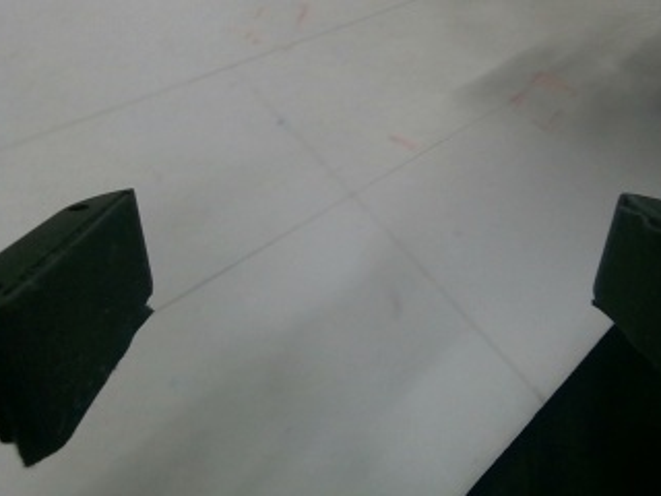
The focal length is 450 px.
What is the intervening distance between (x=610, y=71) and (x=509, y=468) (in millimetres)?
247

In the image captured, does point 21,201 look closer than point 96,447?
No

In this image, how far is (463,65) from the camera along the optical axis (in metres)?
0.249

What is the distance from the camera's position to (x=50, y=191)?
0.556 feet

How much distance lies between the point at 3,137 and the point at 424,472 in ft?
0.650

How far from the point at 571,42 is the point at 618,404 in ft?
0.743

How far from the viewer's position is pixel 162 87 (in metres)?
0.205

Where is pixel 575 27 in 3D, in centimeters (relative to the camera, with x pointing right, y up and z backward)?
(16.0, 14.4, -28.6)

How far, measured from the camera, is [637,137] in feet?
0.788

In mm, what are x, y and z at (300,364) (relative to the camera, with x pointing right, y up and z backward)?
(-10, -39, -150)

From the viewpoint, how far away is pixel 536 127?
0.757 ft

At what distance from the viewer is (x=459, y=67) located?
24.7 centimetres

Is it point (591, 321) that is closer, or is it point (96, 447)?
point (96, 447)

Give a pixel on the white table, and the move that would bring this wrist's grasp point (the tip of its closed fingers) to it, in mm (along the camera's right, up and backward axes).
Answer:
(341, 156), offset (-3, 36, -93)

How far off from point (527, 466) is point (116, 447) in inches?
5.02

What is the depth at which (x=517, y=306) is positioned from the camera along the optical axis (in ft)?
0.571

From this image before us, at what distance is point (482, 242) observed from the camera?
0.188m

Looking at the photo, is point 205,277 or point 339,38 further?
point 339,38
